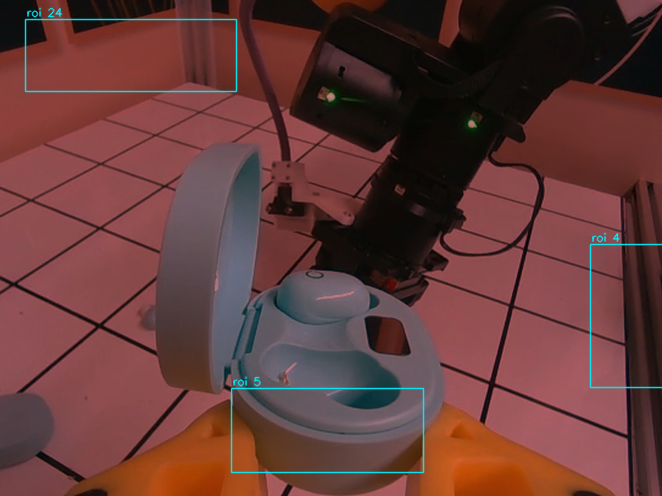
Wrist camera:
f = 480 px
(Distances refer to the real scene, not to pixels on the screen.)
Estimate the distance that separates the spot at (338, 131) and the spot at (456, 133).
0.069 metres
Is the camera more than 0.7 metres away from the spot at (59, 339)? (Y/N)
N
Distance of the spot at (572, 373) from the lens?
0.386 metres
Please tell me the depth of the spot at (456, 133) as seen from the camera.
0.284 metres
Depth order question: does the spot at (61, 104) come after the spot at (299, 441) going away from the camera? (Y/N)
Y
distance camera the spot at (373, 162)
0.654 metres
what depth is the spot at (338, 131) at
0.288 metres
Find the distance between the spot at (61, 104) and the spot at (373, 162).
0.428 metres
